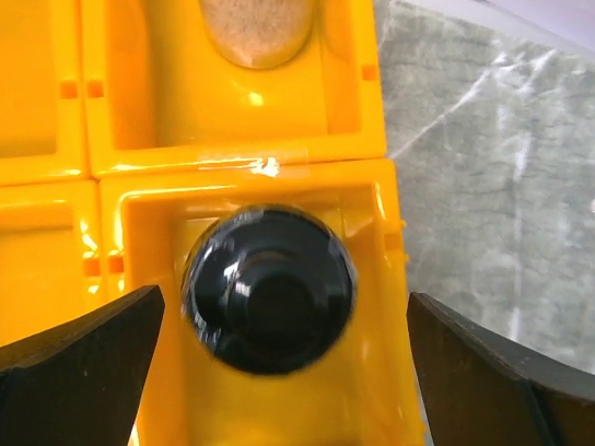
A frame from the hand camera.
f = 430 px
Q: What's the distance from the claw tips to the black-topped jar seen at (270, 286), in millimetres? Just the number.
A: 31
